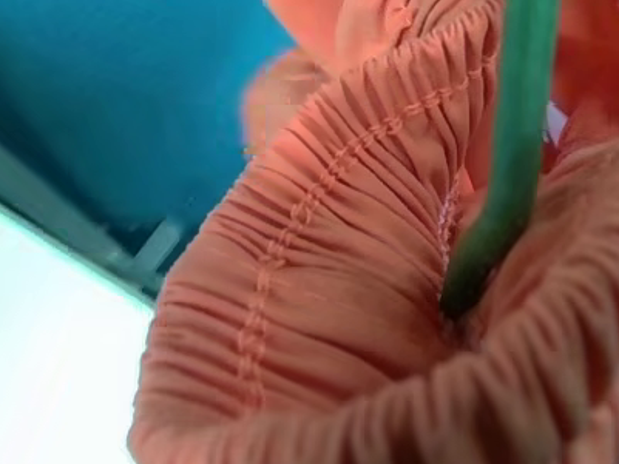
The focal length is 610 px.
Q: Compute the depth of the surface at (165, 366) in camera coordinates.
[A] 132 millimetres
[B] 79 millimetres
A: B
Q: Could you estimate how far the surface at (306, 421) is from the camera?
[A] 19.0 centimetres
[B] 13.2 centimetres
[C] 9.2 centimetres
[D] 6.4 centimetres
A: D
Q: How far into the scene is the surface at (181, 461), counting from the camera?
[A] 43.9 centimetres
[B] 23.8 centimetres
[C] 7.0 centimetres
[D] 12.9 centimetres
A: C
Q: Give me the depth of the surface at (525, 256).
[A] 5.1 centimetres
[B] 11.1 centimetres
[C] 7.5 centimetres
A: C
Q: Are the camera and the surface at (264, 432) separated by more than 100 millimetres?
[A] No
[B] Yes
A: A
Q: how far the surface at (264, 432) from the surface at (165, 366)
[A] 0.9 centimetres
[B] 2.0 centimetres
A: B
